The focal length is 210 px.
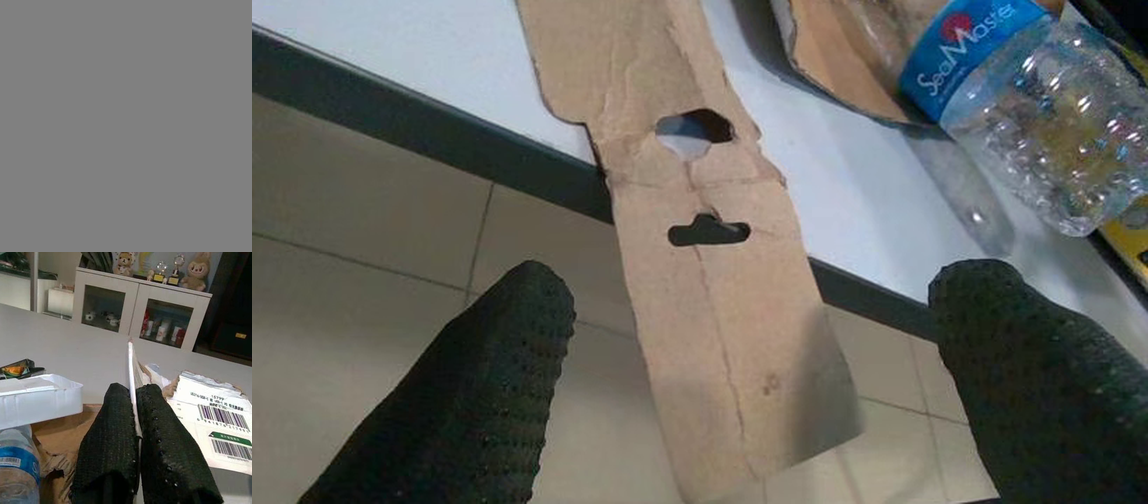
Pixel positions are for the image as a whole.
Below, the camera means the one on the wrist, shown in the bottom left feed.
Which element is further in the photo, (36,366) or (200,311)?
(200,311)

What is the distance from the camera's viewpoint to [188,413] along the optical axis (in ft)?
0.513

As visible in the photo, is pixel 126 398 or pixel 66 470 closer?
pixel 126 398

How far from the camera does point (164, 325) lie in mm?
1114

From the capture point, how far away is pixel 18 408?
0.683ft

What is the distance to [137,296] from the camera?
107.4 centimetres

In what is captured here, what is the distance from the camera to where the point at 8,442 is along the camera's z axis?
156 millimetres

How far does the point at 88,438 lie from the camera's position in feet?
0.210

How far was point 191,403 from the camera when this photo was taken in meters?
0.164

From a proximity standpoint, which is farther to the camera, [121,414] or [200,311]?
[200,311]

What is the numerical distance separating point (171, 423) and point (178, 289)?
1.078m

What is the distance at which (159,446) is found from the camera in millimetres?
61

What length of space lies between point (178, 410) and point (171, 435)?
0.096 m

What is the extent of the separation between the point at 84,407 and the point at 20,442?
11.3 centimetres

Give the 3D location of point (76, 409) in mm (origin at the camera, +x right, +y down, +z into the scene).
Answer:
(-59, 37, 254)

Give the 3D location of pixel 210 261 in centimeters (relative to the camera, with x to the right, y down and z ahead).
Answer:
(45.1, -62.7, 115.2)

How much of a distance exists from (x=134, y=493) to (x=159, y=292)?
3.599 ft
